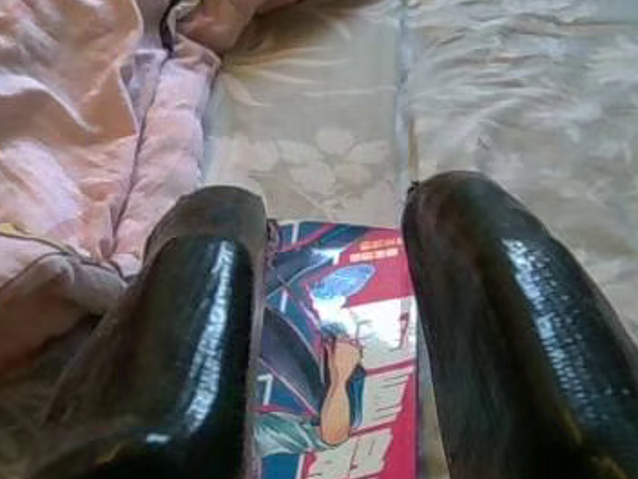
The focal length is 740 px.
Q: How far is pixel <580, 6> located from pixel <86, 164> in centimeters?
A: 46.3 centimeters.
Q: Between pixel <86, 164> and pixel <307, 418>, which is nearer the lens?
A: Pixel <307, 418>.
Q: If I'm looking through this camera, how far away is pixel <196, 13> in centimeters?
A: 57.3 centimeters.
